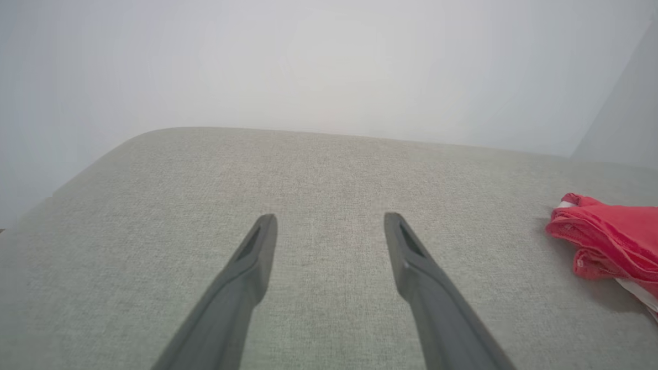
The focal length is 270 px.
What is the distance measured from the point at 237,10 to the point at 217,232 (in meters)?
0.465

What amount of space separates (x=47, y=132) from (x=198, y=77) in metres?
0.430

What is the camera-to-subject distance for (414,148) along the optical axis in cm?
41.3

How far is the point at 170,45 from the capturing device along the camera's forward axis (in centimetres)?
53.4

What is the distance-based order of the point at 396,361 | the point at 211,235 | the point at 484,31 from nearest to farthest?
the point at 396,361, the point at 211,235, the point at 484,31

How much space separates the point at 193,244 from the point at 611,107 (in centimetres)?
94.1

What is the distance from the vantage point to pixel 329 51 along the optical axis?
0.547 m

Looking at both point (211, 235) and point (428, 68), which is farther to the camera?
point (428, 68)

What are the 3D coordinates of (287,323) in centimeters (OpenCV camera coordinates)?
(-2.9, 9.7, 18.9)

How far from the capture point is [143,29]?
0.517m

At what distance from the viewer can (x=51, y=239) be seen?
0.778 feet

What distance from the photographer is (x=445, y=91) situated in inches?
23.58

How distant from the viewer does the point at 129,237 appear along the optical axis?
0.242m

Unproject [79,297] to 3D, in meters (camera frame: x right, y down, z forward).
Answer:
(-0.182, 0.083, 0.193)

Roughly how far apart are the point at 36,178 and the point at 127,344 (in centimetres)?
84.7

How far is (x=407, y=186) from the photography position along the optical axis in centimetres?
32.2

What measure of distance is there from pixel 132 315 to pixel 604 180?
22.69 inches

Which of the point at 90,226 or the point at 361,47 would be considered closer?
the point at 90,226

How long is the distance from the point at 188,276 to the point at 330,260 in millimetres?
113

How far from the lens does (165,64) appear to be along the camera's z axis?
1.821 ft

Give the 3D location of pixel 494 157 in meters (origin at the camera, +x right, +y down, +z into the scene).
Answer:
(0.254, -0.042, 0.403)

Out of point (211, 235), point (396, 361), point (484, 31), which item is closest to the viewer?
point (396, 361)

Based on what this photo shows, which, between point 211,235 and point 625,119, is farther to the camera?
point 625,119
